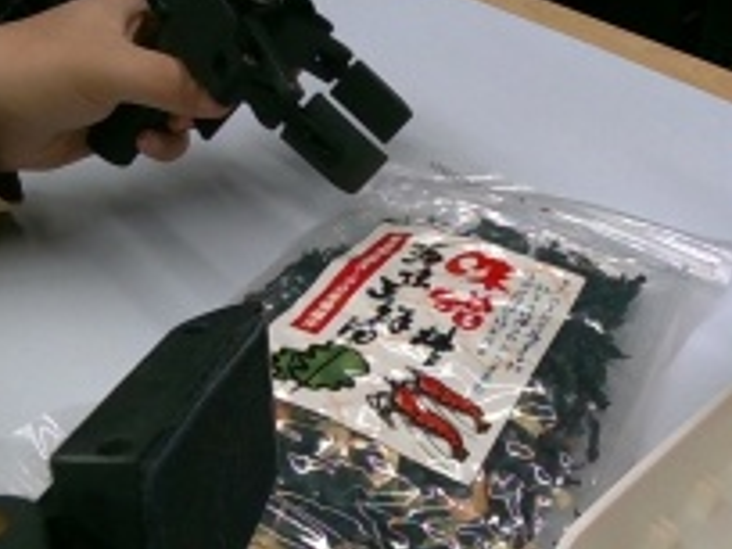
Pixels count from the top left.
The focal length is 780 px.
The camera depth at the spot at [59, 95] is 35.3 cm.
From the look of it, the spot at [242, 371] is 8.8 cm from the camera.
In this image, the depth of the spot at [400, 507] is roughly 24.6 cm.
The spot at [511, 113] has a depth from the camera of 47.5 cm.
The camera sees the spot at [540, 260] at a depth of 34.2 cm.
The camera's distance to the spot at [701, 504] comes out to 25.0 cm.
